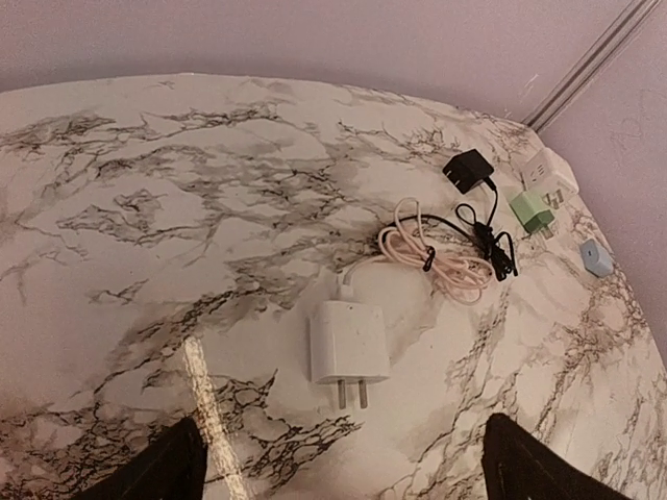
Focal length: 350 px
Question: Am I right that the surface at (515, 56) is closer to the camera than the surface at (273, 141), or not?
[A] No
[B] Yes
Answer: [A] No

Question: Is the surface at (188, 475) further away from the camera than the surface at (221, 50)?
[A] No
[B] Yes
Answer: [A] No

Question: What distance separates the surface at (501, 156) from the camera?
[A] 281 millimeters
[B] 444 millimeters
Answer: [B] 444 millimeters

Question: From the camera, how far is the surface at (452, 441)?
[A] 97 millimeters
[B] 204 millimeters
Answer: [B] 204 millimeters

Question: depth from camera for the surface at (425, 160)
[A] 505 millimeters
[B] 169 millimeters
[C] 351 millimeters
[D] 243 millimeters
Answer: [C] 351 millimeters

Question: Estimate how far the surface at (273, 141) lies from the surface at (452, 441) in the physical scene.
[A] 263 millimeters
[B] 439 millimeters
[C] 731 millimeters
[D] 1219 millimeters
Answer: [A] 263 millimeters

